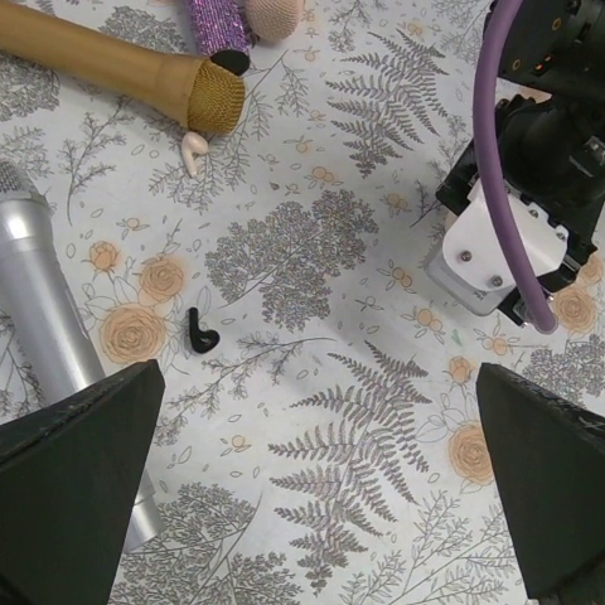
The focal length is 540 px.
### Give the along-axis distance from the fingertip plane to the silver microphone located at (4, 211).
Around 0.149 m.

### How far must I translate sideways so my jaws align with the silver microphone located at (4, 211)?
Left: 0.173 m.

